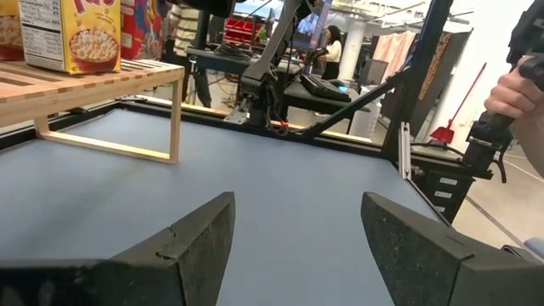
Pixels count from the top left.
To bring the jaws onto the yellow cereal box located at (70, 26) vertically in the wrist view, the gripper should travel 7.9cm up.
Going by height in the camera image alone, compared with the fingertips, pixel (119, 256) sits lower.
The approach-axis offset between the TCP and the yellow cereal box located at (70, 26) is 15.4cm.
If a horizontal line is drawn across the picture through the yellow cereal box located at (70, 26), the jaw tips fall below it.
